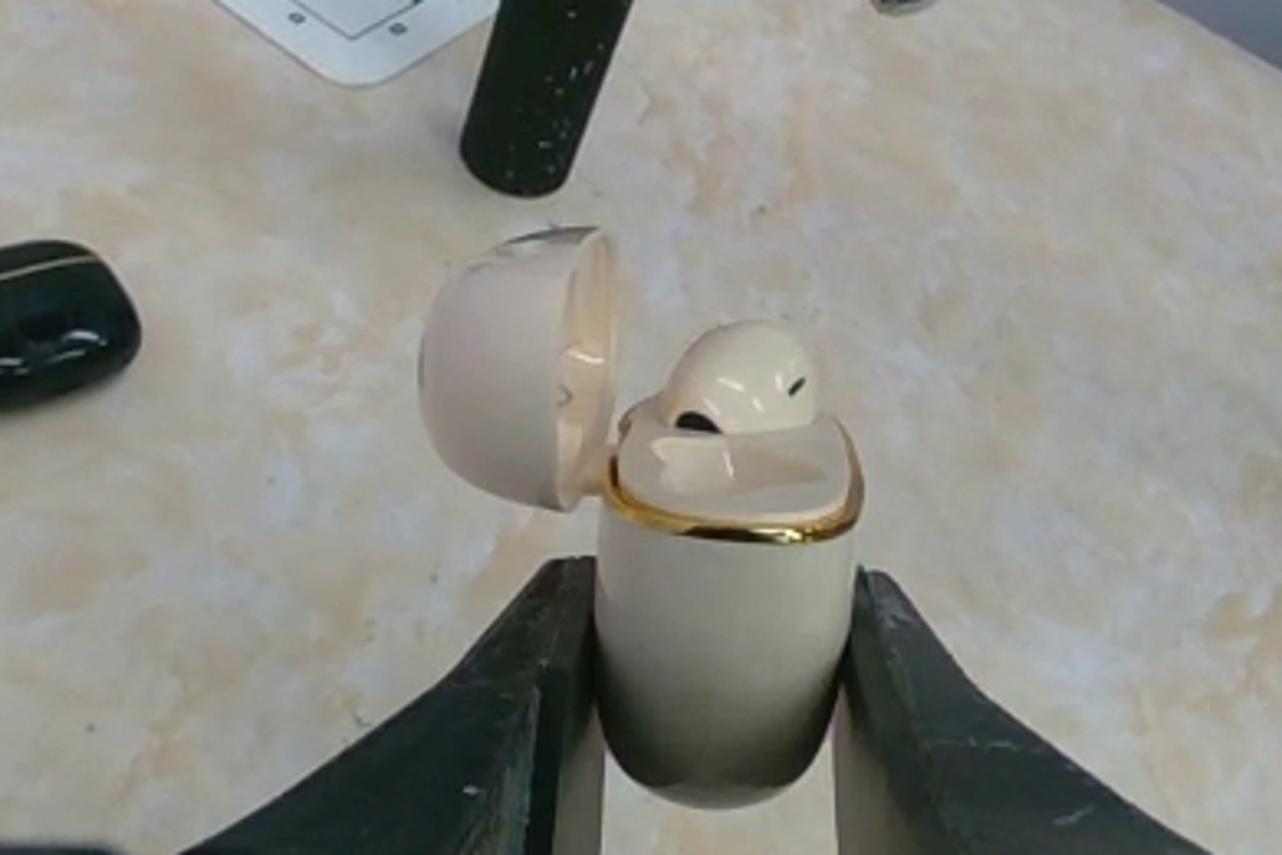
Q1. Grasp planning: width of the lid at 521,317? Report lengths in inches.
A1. 0.6

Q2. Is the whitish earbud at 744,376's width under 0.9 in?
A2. yes

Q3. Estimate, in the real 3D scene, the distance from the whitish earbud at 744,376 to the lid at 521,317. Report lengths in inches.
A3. 0.8

